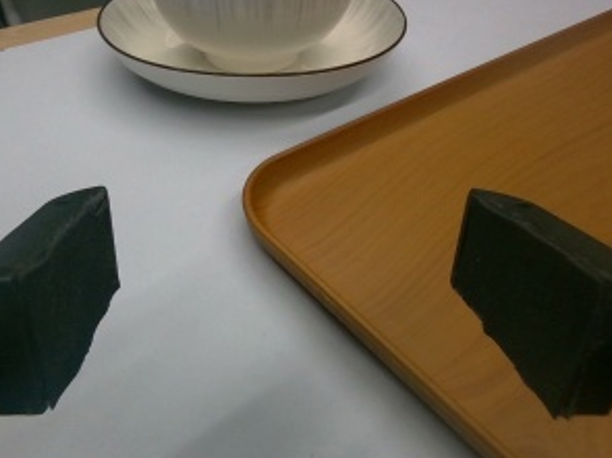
Q: Depth to the point at column 235, row 353, please. In cm, please.
A: Approx. 13.8 cm
Q: Check whether the distance from the camera to the point at column 517, row 216 is below 21 cm. (Y/N)
A: Y
Q: Can you see a white table? (Y/N)
A: Y
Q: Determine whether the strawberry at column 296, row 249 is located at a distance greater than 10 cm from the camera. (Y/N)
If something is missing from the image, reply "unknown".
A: unknown
